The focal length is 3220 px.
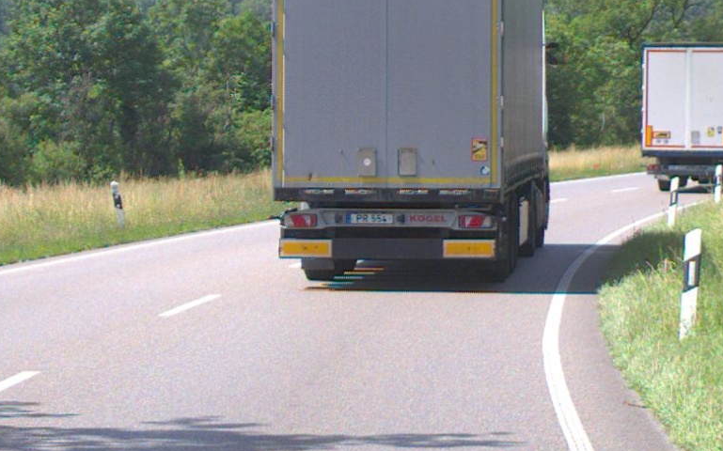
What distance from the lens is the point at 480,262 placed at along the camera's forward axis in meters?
35.6

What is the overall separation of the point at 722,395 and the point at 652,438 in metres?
1.02

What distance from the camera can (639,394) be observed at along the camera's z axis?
822 inches

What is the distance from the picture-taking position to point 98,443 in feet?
55.8

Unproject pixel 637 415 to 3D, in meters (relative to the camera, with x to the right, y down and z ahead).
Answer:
(1.63, 1.12, 19.05)

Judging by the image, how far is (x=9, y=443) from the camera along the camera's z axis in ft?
56.0

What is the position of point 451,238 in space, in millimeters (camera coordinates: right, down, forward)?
(985, 135, 35024)

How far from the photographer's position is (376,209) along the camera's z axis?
3447cm

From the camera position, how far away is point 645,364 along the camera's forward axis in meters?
23.4

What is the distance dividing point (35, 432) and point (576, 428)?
3.06 m

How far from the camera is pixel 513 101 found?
3404 cm

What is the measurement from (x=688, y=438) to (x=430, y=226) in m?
17.1

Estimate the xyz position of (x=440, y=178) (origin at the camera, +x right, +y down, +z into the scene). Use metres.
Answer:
(0.84, -0.50, 34.39)

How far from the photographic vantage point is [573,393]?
20717mm

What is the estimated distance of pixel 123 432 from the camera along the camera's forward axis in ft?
58.2
